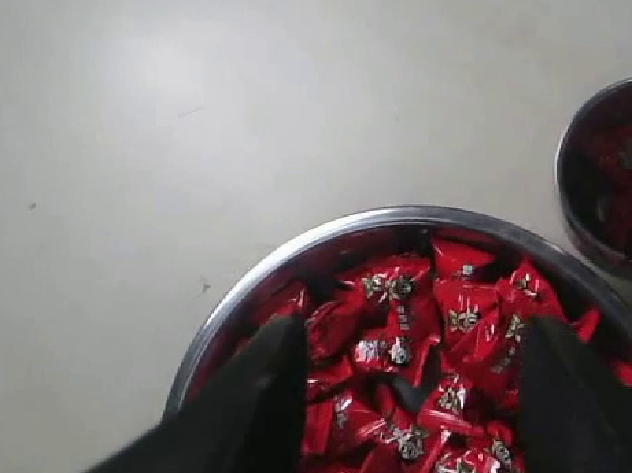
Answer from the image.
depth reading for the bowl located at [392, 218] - 294 mm.
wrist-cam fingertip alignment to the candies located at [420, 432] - Right by 3 mm, then down by 130 mm.
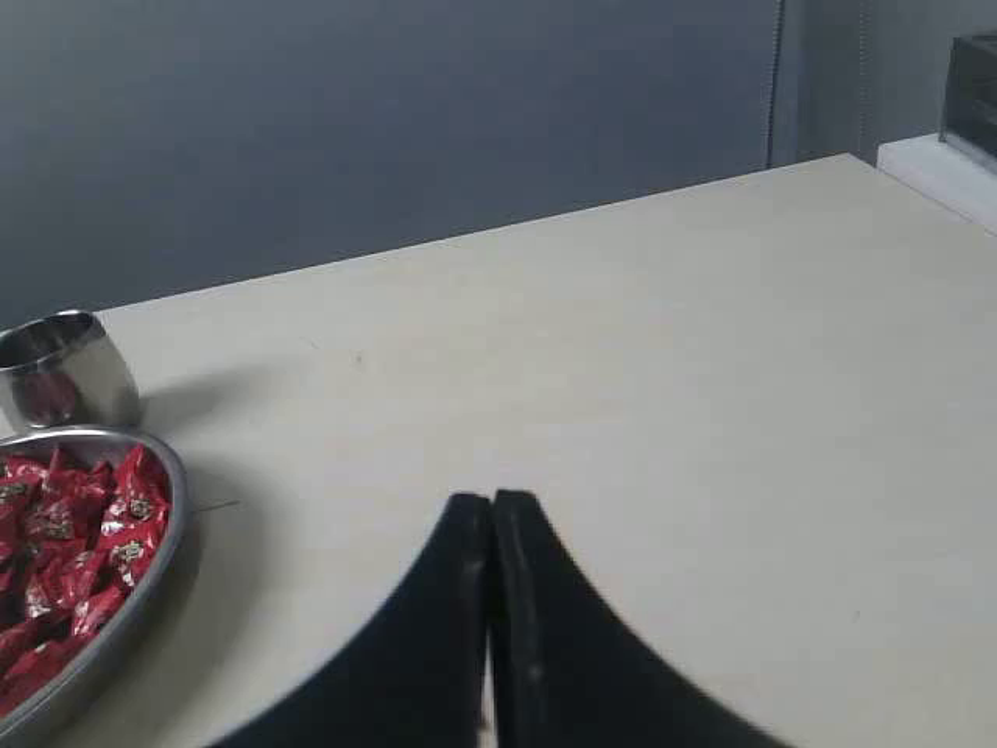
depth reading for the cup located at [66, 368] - 459 mm.
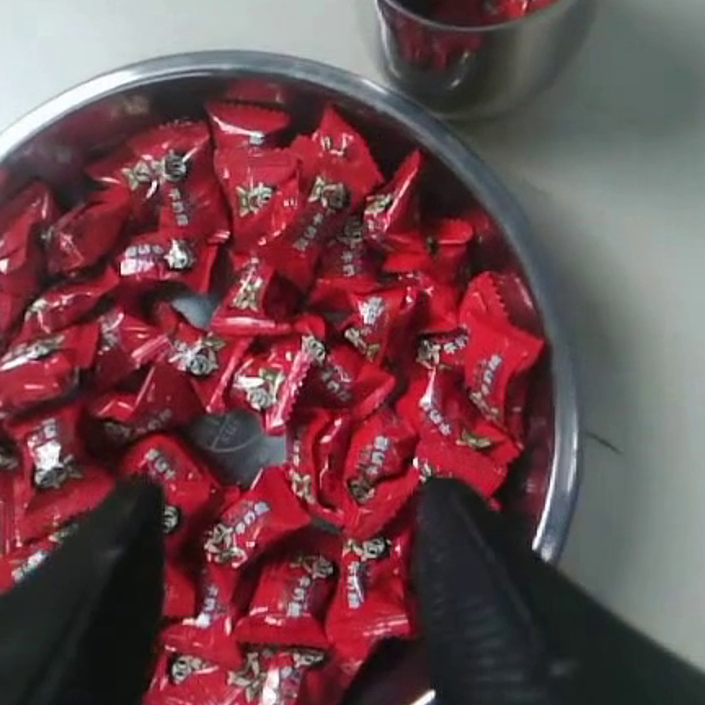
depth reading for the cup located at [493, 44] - 215 mm.
